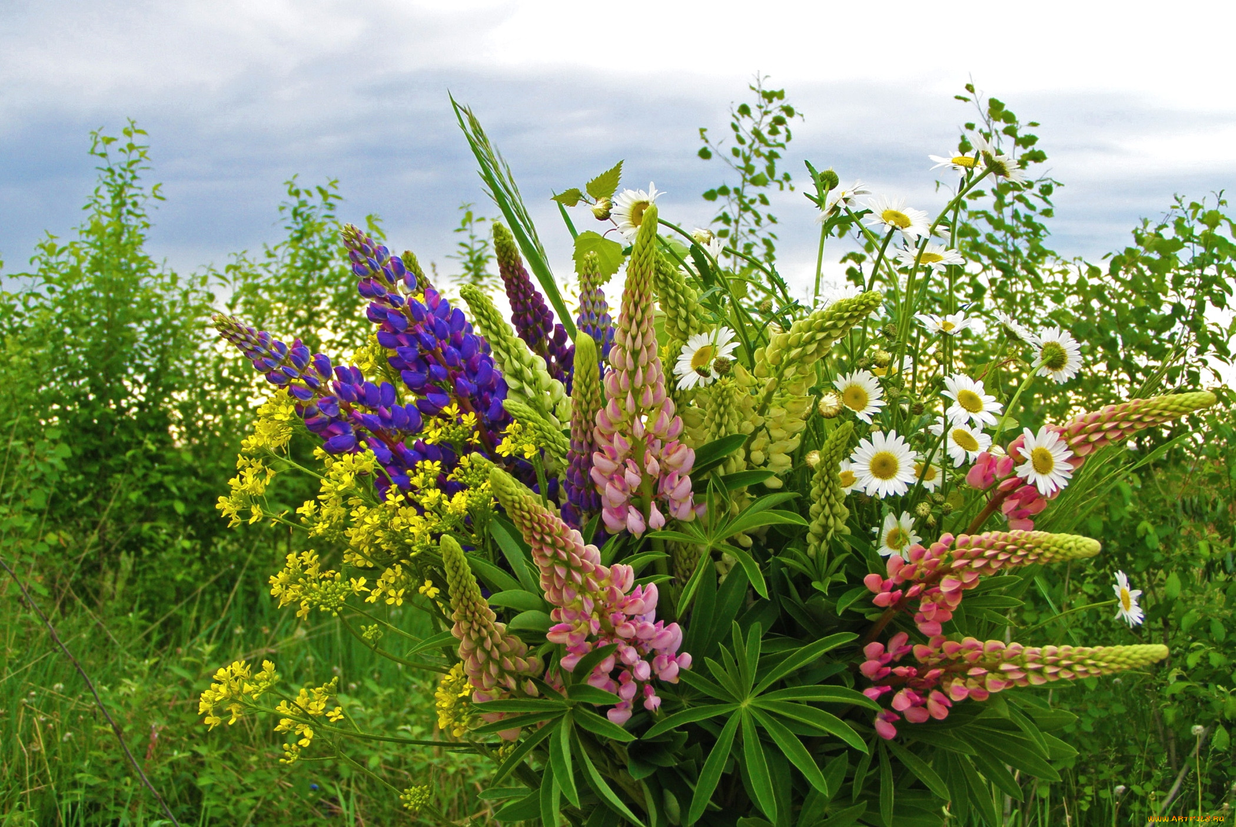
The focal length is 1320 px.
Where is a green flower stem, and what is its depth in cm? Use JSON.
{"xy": [1069, 612], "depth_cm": 86.8}
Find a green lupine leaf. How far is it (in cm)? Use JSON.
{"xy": [712, 769], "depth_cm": 79.6}
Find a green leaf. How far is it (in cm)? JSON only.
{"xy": [821, 695], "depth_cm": 80.1}
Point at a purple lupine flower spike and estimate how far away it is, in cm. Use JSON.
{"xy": [532, 310], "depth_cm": 96.5}
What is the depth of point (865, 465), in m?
0.843
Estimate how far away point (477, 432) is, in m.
0.913
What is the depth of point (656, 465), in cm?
80.4
